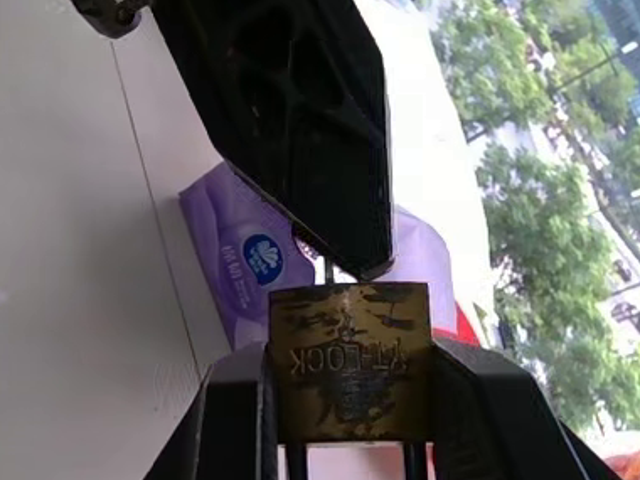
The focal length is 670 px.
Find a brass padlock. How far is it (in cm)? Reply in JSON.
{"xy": [349, 344], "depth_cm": 9.6}
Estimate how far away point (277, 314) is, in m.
0.10
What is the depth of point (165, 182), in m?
0.37
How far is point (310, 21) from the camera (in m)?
0.10
